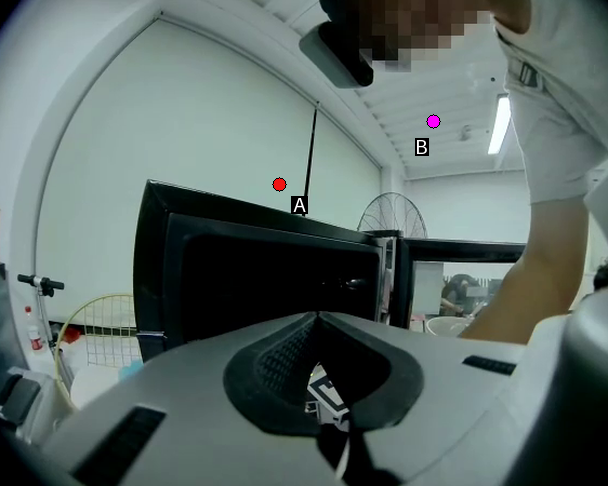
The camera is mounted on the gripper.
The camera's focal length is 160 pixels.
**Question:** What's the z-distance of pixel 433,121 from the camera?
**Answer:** 158 cm.

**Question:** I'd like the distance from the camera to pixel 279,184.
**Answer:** 125 cm.

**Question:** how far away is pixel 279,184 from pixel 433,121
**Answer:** 245 cm.

